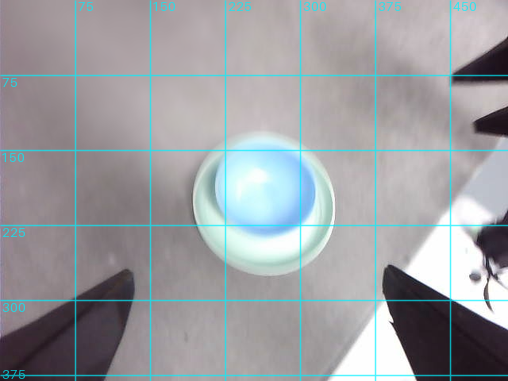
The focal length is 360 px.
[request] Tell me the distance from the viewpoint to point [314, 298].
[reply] The camera sees point [314, 298] at a depth of 48.3 cm.
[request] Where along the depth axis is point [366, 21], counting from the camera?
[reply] Seen from the camera, point [366, 21] lies at a depth of 70.8 cm.
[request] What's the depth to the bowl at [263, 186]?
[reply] The bowl at [263, 186] sits 53.6 cm from the camera.
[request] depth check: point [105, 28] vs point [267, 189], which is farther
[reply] In terms of distance to the camera, between point [105, 28] and point [267, 189] the larger belongs to point [105, 28].
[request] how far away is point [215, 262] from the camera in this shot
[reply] The depth of point [215, 262] is 48.3 cm.
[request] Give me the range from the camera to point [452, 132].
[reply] The depth of point [452, 132] is 62.9 cm.
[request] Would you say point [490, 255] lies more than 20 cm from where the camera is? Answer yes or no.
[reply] yes
